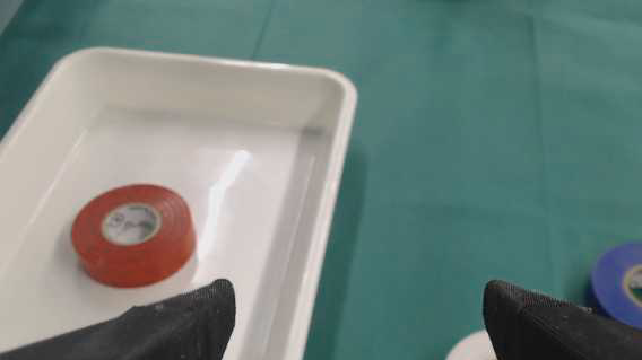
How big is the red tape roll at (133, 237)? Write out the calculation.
Actual span ≈ 7.1 cm
Edges: (77, 251), (191, 220)
Span in pixels = √((191 − 77)² + (251 − 220)²) = 118 px
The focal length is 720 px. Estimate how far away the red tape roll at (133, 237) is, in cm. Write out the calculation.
Depth = focal length × actual span / span in pixels = 720 × 7.1 / 118 = 43.3 cm
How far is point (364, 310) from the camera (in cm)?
44.0
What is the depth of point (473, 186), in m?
0.514
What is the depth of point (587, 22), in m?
0.663
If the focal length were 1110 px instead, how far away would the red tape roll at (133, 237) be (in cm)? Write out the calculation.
Depth = focal length × actual span / span in pixels = 1110 × 7.1 / 118 = 66.8 cm
